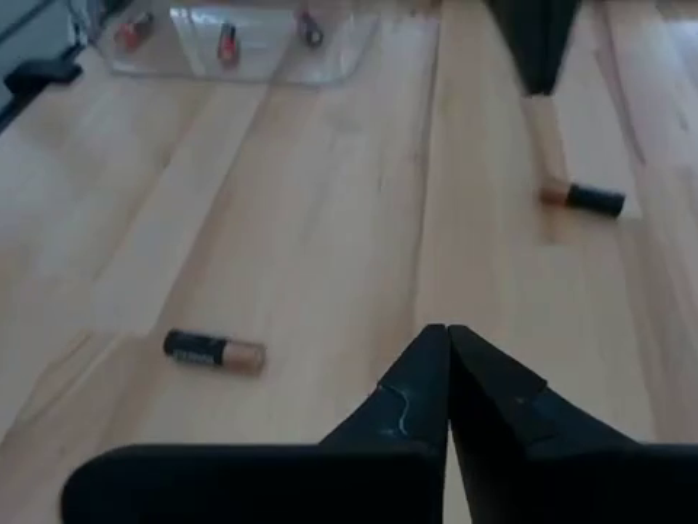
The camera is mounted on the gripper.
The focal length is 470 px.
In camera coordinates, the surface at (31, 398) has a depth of twenty-five centimetres.
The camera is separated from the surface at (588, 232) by twenty-seven centimetres.
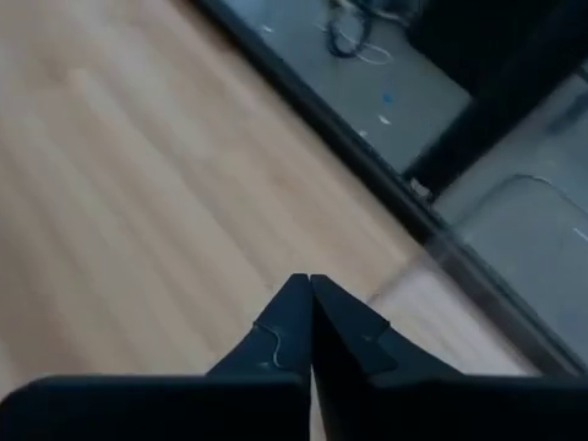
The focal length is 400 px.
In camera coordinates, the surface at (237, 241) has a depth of twenty-seven centimetres.
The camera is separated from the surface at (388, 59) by two hundred two centimetres.
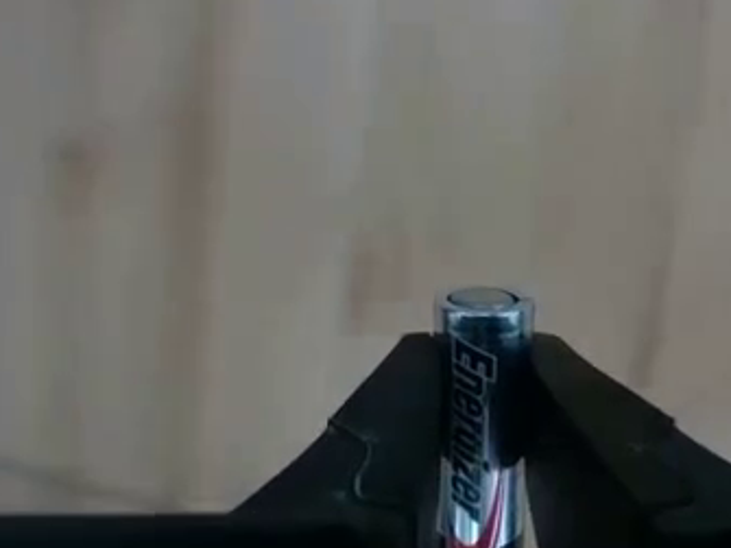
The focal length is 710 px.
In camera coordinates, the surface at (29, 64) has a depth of twenty-one centimetres.
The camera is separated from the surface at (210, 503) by twenty-three centimetres.
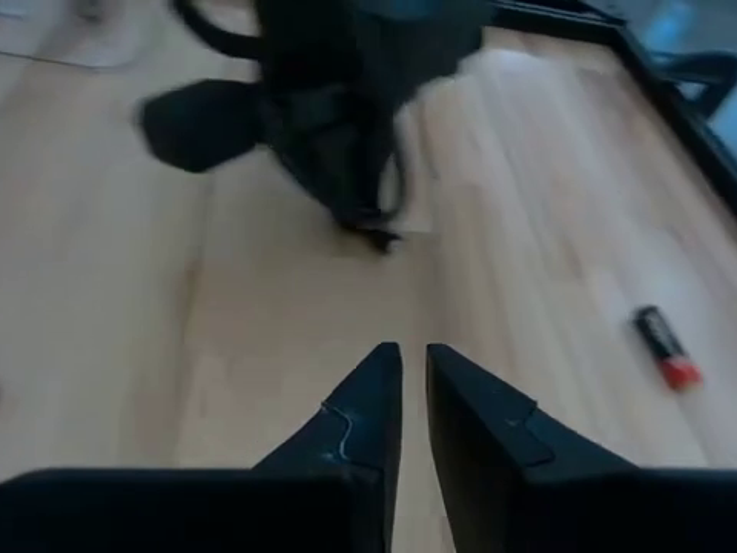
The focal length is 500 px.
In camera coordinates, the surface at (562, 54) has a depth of fifty-two centimetres.
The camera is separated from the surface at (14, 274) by twenty-four centimetres.
